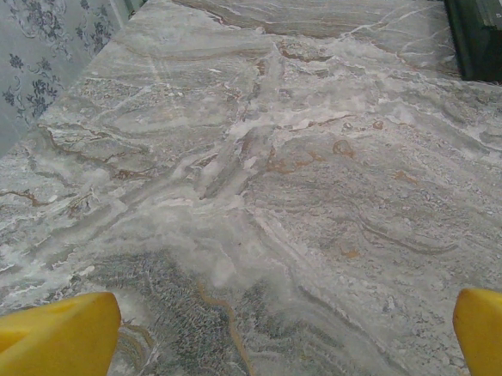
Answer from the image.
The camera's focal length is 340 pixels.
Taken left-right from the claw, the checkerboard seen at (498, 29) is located 145 millimeters right.
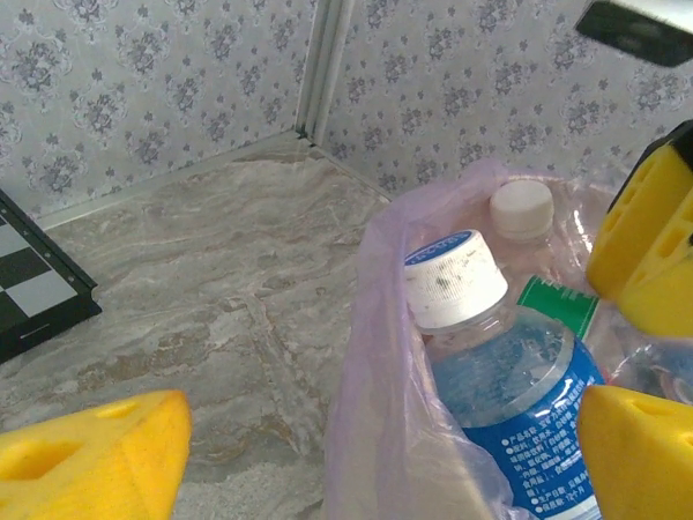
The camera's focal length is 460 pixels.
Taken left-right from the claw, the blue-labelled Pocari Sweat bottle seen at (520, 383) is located 39 millimeters right.
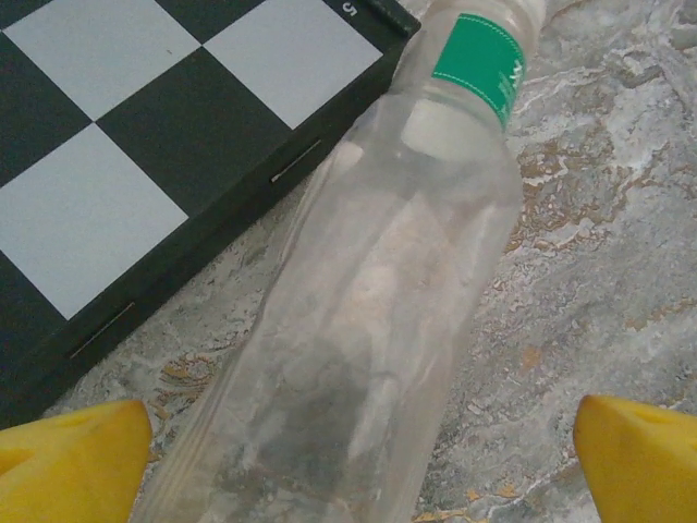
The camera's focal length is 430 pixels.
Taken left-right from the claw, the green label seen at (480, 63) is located 37 millimeters right.
